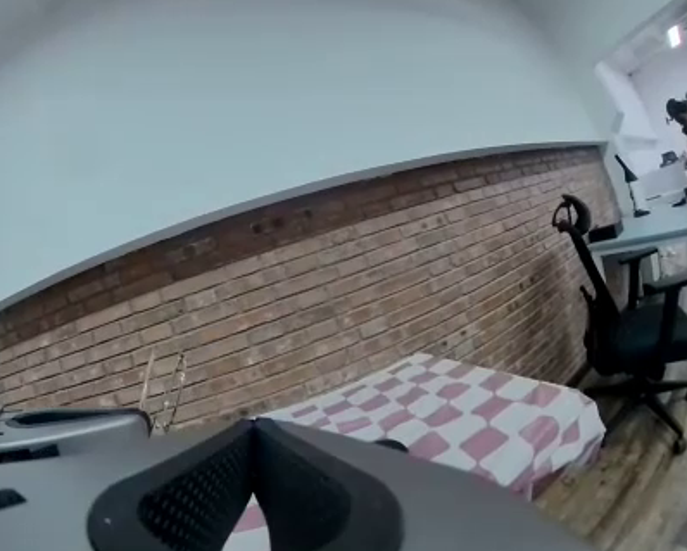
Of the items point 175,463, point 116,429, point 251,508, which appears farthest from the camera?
point 251,508

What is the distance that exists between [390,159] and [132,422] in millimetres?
984

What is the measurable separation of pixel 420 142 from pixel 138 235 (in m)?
1.025

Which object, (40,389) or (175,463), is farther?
(40,389)

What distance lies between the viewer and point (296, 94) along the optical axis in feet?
2.718

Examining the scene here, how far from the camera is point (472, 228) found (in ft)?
3.861

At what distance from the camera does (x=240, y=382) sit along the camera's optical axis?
0.767 meters

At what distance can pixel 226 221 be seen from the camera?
0.820 meters

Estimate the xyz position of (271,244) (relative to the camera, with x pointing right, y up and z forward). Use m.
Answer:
(-0.239, 0.109, 0.864)

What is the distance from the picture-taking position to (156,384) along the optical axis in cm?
66.5

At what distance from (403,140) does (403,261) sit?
1.453 feet

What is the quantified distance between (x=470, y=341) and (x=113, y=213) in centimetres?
139.8

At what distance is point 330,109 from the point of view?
0.863 metres

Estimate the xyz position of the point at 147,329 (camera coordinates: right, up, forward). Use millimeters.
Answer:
(-630, -175, 681)

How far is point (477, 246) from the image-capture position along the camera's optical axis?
46.20 inches

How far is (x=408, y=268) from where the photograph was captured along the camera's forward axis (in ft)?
3.382

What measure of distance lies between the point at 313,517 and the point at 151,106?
1.077m

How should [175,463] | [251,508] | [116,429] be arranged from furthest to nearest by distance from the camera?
[251,508] > [116,429] > [175,463]

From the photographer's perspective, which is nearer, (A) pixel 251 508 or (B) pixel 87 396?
(A) pixel 251 508

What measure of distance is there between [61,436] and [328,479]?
0.441 ft

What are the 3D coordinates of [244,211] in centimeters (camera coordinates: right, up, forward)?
(-30.5, 20.8, 77.6)

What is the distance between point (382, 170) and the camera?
3.047ft

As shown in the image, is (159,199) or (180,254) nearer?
(159,199)
